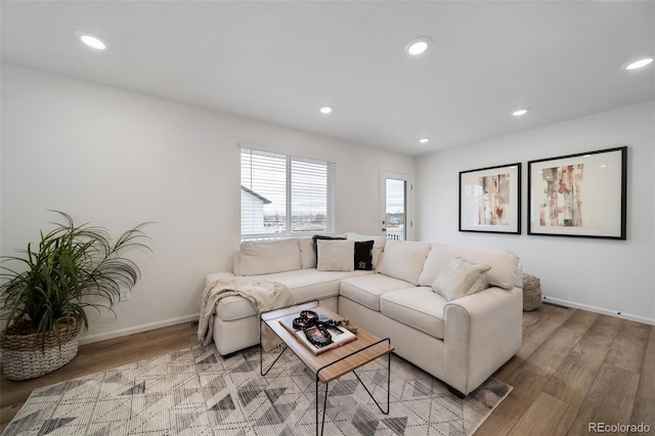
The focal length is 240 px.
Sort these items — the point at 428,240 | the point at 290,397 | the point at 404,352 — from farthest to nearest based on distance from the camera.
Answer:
the point at 428,240 > the point at 404,352 > the point at 290,397

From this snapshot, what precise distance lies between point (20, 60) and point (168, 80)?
106cm

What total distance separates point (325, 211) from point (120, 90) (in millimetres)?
2786

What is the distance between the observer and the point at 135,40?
1766mm

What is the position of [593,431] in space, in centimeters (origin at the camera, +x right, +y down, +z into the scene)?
(148, 119, 136)

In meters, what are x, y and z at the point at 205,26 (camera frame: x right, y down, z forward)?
(-0.82, -1.29, 1.63)

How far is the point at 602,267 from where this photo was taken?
2975mm

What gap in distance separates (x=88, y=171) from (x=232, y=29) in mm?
1918

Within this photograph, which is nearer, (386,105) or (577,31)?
(577,31)

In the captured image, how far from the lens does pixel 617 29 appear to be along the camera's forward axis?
1.64 m

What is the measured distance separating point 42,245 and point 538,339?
14.4 feet

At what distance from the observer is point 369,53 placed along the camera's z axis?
1.89 meters

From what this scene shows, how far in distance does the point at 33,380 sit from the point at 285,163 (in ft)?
9.89

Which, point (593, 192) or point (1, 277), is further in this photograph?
point (593, 192)

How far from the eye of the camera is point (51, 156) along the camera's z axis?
2.14 meters

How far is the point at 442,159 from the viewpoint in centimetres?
465

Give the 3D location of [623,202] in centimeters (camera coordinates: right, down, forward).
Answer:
(342, -18, 280)

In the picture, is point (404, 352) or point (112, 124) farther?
point (112, 124)

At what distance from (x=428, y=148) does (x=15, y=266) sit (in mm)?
5422

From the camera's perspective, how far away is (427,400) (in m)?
1.57

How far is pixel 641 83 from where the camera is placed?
2.31 metres

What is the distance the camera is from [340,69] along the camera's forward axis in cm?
209

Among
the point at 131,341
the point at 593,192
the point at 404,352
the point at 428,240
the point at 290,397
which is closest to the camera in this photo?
the point at 290,397
